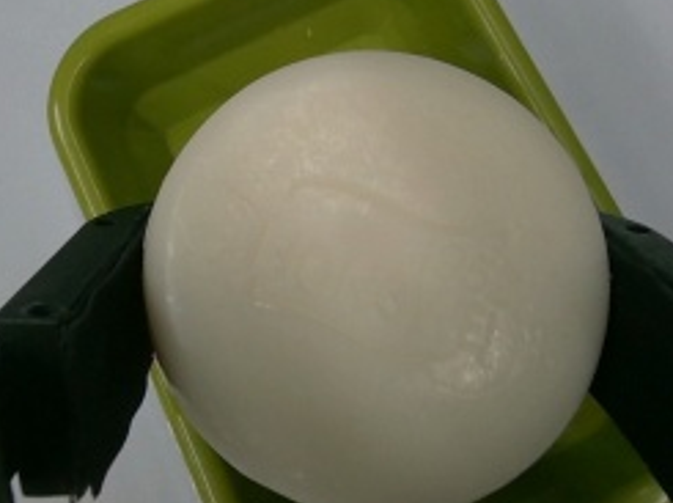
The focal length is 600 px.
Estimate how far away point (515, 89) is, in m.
0.117
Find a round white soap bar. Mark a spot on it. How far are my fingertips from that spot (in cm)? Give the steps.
Where the fingertips would meet: pixel (348, 232), depth ~ 11.2 cm
Round white soap bar: pixel (377, 273), depth ~ 6.6 cm
Forward = object depth - fingertip depth = 6.6 - 11.2 = -4.6 cm
Right of the fingertips ~ 0.0 cm
Down from the fingertips ~ 0.2 cm
Distance = sqrt(forward**2 + right**2 + down**2) = sqrt((-4.6)**2 + 0.0**2 + 0.2**2) = 4.6 cm
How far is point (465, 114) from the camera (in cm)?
7.4
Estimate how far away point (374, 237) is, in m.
0.067
